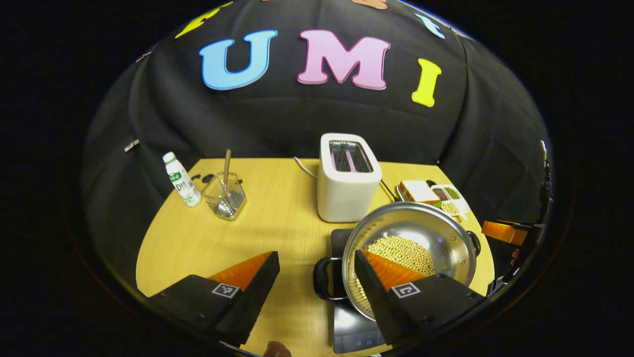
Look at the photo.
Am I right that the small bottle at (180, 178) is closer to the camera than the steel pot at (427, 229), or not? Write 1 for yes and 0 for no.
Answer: 0
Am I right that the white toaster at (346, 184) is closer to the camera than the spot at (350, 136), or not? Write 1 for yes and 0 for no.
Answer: 1
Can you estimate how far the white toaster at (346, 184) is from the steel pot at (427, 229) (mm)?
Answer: 215
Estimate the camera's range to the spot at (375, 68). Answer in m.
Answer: 0.445
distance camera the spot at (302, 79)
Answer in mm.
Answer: 490
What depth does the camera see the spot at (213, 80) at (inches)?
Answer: 16.2
